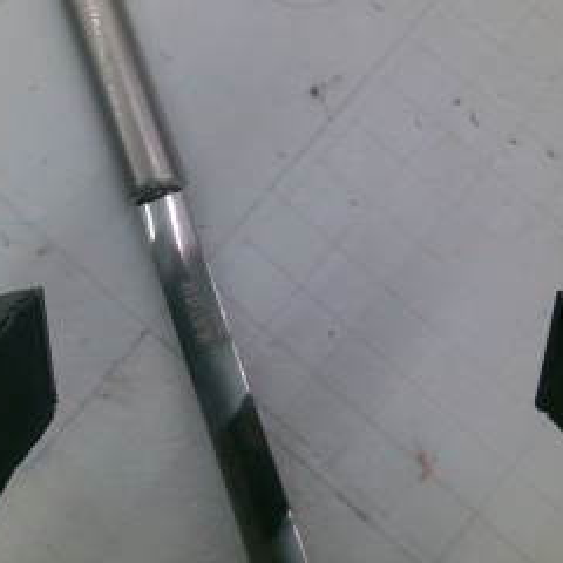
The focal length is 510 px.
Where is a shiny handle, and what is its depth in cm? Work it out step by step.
Position in the image: (125, 87)
Edges: (101, 103), (150, 87)
Apparent size = sqrt((150 - 101)^2 + (103 - 87)^2) = 52 px
Actual size: about 1.9 cm
Depth = focal length * actual size / apparent size = 510 * 1.9 / 52 = 18.6 cm
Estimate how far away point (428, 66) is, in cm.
18.9
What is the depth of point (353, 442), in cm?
17.5
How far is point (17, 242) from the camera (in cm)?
18.4
